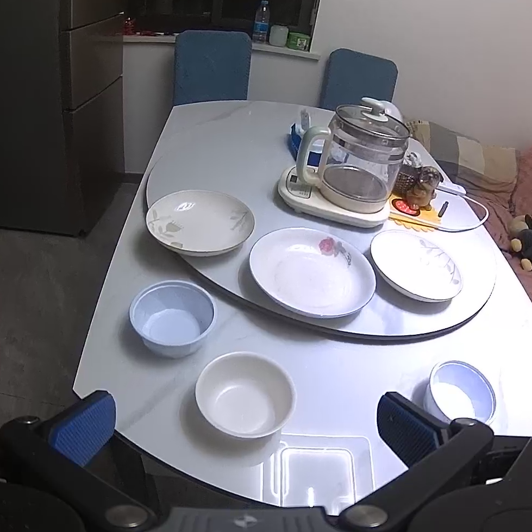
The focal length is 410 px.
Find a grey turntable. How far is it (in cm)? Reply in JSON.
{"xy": [226, 144], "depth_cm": 102.9}
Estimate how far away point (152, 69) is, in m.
1.80
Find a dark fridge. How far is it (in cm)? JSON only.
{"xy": [31, 95], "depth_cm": 135.8}
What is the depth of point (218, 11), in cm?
166.6
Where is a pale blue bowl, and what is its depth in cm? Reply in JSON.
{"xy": [173, 318], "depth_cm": 61.2}
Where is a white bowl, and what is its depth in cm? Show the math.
Position in the image: (245, 401)
Opposite edges: (202, 371), (287, 420)
Apparent span = sqrt((287 - 202)**2 + (420 - 371)**2) = 98 px
Actual span ~ 12.2 cm
Distance from the camera = focal length * actual span / apparent span = 410 * 12.2 / 98 = 51.0 cm
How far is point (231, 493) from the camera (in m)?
0.44
